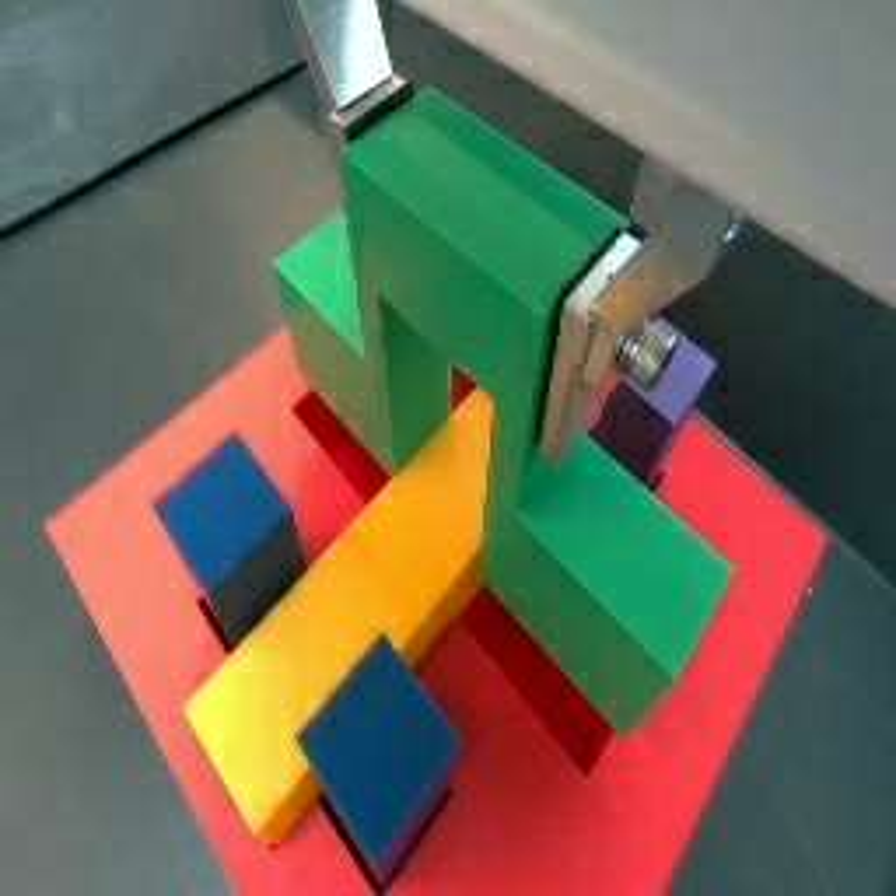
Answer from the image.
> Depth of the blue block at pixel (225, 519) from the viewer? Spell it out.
sixteen centimetres
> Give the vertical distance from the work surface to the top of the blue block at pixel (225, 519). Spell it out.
eleven centimetres
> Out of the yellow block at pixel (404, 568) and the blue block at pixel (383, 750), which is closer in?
the blue block
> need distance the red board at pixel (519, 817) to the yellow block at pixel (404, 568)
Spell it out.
seven centimetres
